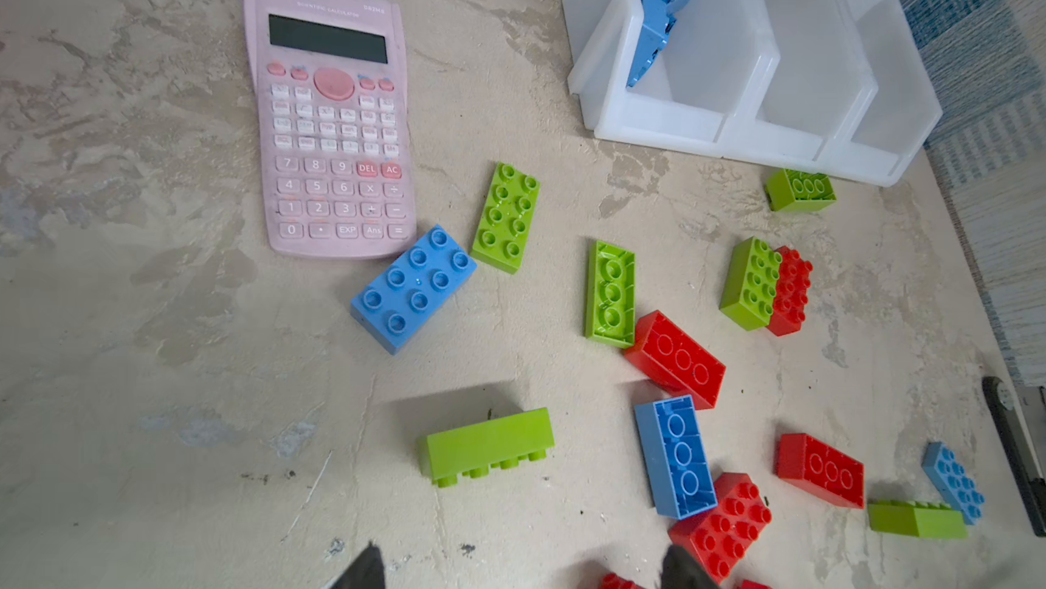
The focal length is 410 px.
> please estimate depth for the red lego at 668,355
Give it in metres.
It's roughly 0.267 m from the lens.
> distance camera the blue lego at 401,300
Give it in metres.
That's 0.211 m.
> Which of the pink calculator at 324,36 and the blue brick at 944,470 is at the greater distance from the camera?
The blue brick, it's more distant.
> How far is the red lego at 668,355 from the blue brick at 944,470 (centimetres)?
About 31.5 cm.
